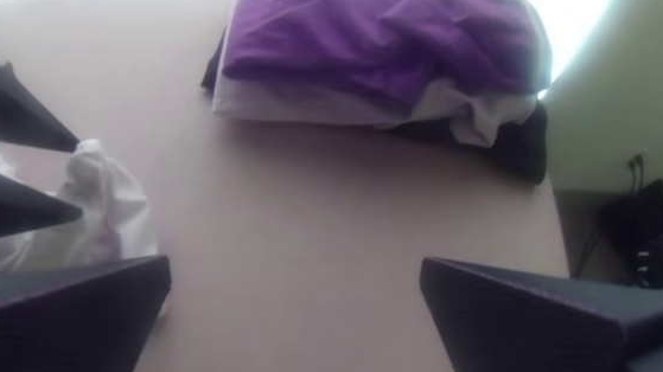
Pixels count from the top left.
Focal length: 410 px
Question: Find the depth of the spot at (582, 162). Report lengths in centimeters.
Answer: It's 112.0 centimeters away.

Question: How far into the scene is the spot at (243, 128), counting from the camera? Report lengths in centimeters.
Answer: Roughly 36.3 centimeters from the viewpoint.

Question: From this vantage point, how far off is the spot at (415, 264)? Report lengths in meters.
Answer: Somewhere near 0.322 meters.

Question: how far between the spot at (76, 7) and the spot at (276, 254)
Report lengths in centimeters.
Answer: I'd say 42.6 centimeters.

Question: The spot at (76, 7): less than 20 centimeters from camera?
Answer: no

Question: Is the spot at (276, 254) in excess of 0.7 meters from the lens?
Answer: no

